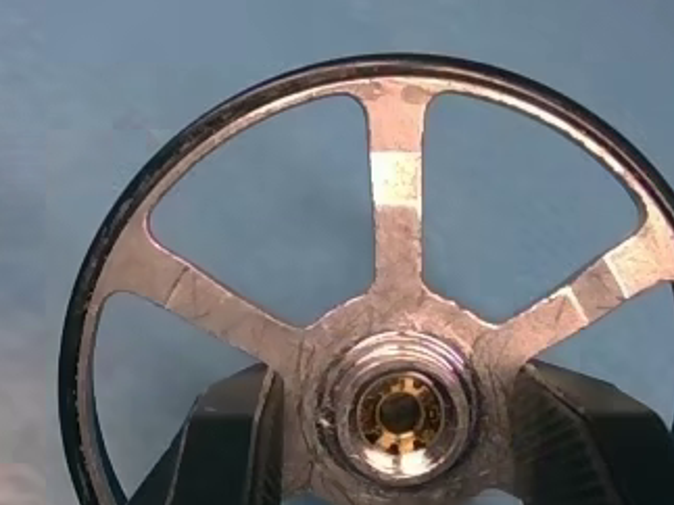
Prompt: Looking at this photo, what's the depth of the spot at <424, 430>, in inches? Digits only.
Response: 3.8

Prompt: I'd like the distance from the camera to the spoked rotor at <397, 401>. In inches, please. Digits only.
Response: 3.8

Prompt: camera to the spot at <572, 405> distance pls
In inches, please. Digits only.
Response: 3.2

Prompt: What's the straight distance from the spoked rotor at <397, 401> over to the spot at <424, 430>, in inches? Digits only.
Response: 0.2

